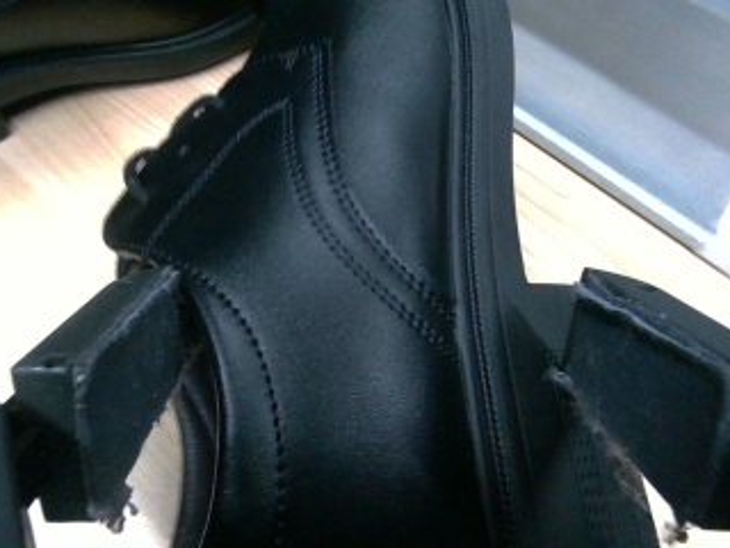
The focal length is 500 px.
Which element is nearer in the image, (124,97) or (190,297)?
(190,297)

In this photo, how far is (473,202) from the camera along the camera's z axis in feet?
0.33

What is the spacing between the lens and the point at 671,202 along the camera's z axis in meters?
0.26

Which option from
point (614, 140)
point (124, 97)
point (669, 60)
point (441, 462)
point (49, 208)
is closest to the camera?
point (441, 462)

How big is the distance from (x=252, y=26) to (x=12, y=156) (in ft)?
0.42

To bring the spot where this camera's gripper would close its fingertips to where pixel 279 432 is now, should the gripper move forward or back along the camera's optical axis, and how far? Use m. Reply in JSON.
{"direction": "back", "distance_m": 0.022}

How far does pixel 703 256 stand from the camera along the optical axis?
0.25 m

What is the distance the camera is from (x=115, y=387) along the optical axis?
6.9 centimetres

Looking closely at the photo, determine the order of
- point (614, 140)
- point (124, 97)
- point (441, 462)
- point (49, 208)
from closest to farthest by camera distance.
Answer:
point (441, 462) → point (49, 208) → point (124, 97) → point (614, 140)

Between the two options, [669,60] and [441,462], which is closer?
[441,462]

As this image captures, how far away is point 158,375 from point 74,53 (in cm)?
18.4

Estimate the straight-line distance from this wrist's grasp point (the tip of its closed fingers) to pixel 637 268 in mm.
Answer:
177

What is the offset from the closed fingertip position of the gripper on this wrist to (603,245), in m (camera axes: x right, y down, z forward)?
(0.111, -0.020, 0.128)

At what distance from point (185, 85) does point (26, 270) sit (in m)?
0.12

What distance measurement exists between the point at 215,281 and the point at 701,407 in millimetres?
80

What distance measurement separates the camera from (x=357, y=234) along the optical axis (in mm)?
98

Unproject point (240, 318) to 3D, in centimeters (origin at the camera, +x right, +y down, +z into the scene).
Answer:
(-2.4, 0.9, 9.6)

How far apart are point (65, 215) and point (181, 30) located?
0.346 feet

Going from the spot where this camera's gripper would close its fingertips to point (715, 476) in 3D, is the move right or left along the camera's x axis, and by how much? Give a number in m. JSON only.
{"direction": "right", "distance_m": 0.045}

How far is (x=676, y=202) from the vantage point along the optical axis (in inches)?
10.29

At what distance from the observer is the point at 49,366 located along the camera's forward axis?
0.06 m

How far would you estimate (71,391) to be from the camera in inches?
2.38

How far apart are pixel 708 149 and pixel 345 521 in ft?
0.99

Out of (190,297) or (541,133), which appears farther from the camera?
(541,133)

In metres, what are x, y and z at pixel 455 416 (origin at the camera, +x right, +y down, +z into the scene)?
(0.016, 0.025, 0.089)

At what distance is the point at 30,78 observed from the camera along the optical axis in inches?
7.54

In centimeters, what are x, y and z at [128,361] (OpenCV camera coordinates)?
(-3.6, 1.4, 7.3)
